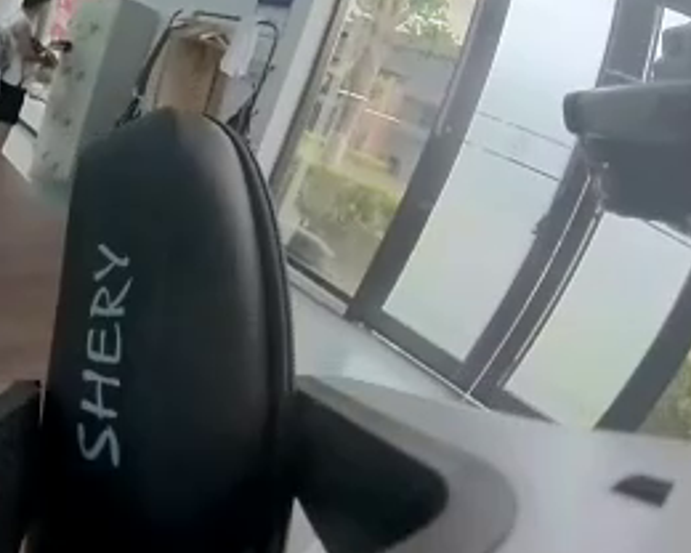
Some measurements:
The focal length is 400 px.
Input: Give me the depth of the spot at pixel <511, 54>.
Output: Looks like 214.6 cm.
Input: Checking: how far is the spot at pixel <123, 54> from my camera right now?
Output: Maybe 250.4 cm.
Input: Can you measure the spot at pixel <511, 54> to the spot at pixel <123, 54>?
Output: About 273.3 cm apart.
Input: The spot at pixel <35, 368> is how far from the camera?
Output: Approximately 27.1 cm.
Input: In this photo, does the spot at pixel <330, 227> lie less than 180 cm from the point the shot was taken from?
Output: no
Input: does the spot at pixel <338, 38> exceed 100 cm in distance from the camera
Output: yes
